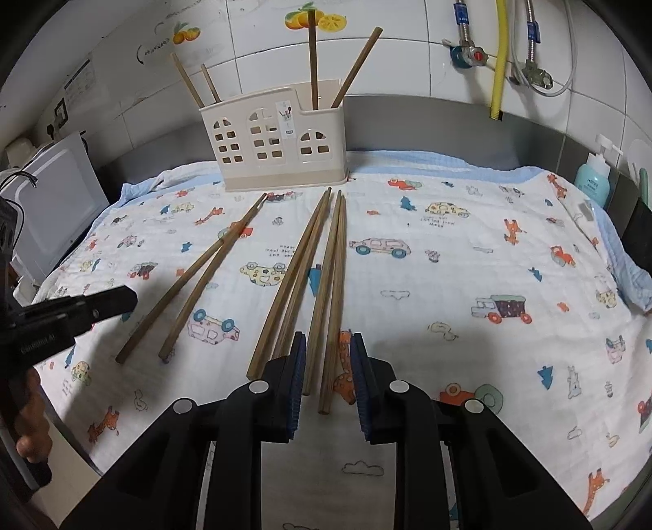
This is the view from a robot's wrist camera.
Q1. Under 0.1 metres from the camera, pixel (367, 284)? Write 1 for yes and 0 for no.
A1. 0

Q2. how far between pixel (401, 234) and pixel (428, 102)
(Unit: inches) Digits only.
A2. 11

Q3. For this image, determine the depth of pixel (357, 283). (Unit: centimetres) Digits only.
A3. 20

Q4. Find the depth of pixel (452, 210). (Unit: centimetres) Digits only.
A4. 26

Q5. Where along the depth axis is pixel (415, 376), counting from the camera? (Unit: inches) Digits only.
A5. 6

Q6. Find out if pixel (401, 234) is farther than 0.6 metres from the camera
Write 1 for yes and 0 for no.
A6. 0

